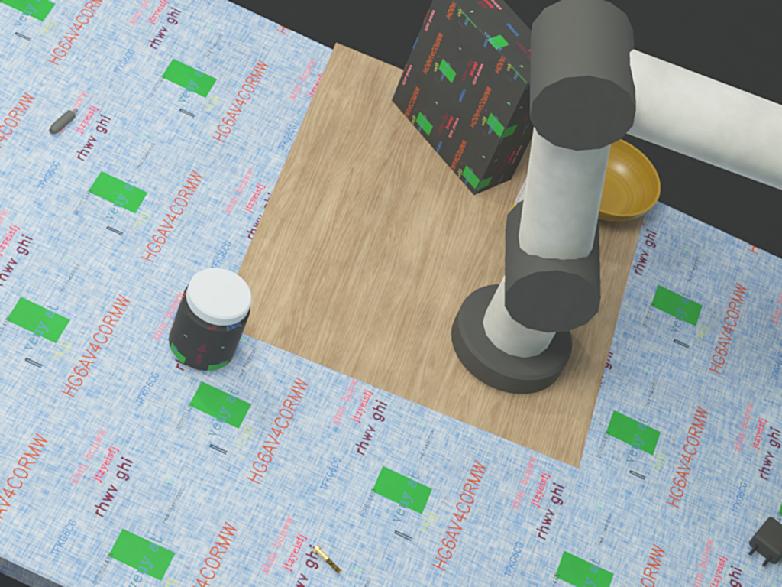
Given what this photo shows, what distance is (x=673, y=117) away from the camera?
224.6 centimetres

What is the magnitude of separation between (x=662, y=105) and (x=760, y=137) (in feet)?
0.368

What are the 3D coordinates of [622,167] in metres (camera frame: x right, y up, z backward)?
(0.288, 0.157, -2.812)

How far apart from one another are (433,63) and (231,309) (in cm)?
48.5

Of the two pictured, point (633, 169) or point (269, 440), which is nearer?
point (269, 440)

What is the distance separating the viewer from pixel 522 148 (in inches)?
106.72

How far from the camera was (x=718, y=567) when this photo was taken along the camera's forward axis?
2.476 m

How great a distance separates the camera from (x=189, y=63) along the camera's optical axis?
2.728 m

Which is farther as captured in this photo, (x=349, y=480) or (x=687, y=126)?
(x=349, y=480)

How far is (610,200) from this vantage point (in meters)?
2.783

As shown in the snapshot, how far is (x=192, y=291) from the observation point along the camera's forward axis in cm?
238.0

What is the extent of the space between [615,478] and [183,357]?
1.645 ft

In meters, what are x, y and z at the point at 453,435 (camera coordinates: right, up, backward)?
(0.069, -0.156, -2.485)

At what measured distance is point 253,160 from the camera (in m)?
2.659

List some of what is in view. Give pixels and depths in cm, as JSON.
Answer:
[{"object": "charger", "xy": [768, 541], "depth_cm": 249.0}, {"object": "box", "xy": [471, 89], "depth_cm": 266.0}]

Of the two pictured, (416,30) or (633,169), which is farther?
(416,30)

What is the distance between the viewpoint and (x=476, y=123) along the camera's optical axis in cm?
267.5

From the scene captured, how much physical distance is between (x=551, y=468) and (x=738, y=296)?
40.0 cm
